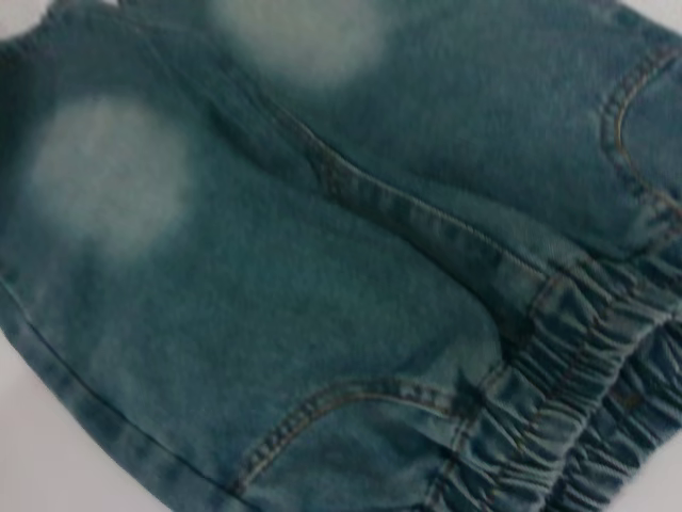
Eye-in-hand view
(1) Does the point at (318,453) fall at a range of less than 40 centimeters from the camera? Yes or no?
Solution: yes
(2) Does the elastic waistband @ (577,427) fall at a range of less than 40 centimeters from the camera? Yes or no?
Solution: yes
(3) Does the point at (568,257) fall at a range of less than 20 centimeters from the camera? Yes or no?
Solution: no
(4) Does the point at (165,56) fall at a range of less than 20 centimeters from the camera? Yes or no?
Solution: no
